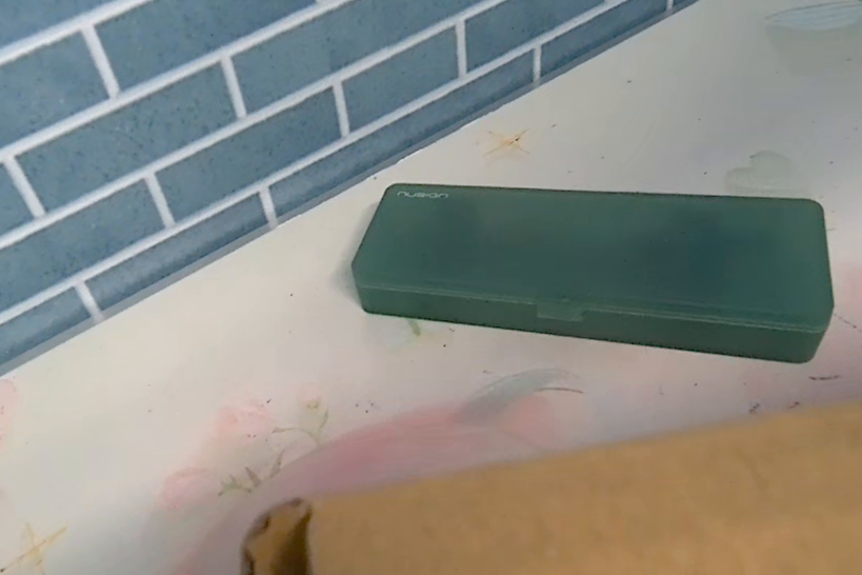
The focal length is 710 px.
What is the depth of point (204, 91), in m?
0.40
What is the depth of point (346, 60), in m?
0.43
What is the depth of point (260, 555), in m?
0.07
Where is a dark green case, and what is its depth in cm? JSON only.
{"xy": [679, 272], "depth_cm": 29.7}
